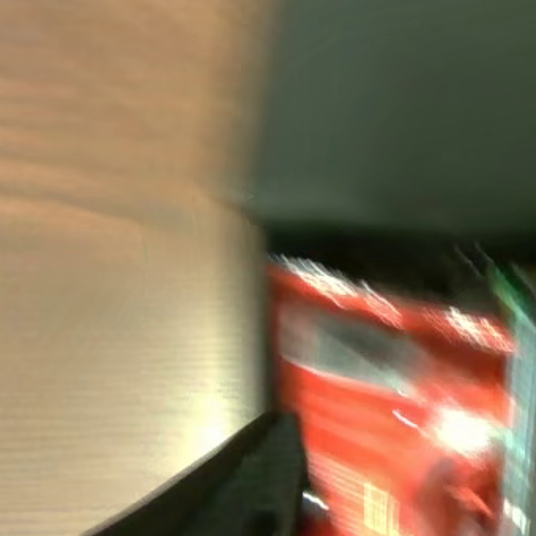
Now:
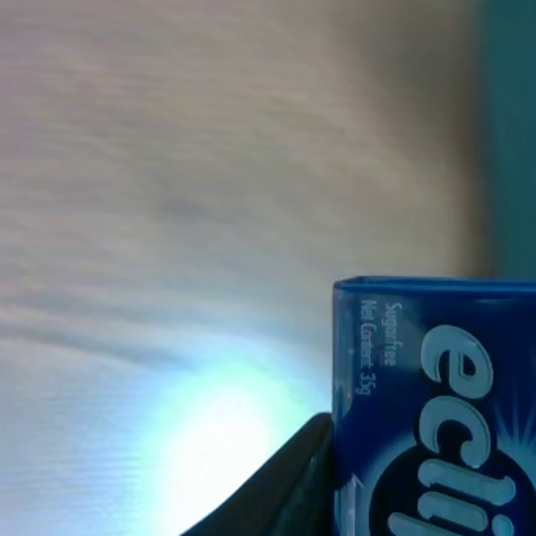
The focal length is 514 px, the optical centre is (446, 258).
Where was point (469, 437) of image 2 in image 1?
moved
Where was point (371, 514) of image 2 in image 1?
moved
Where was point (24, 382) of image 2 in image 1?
out of view
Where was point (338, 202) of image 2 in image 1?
[159, 55]
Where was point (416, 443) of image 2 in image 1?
moved
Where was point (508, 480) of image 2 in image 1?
moved
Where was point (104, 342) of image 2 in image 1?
out of view
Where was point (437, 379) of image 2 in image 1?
moved
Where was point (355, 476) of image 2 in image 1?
moved
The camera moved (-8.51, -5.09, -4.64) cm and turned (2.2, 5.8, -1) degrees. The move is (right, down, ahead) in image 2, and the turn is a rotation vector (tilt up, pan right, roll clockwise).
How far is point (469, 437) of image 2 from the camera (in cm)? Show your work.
Same point in image 1: it moved, so can't triangulate
Depth by eye ≈ 7.2 cm
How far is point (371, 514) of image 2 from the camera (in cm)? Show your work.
Same point in image 1: it moved, so can't triangulate
Depth by eye ≈ 7.5 cm
